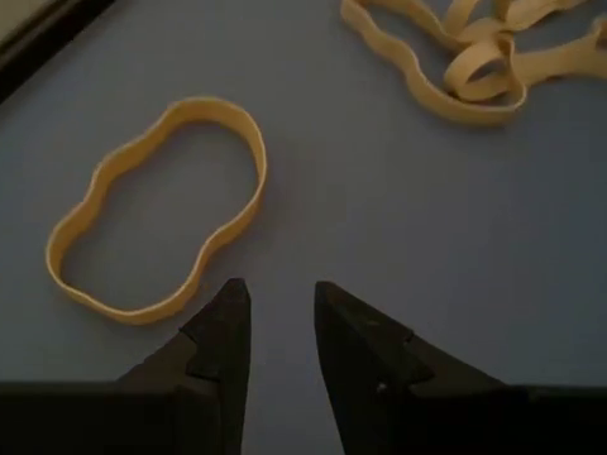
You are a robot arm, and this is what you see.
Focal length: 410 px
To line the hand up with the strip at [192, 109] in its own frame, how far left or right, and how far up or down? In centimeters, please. 4.4 centimeters left, then 4.0 centimeters up.
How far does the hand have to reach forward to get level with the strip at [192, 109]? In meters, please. 0.161 meters.
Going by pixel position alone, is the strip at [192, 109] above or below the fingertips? Above.
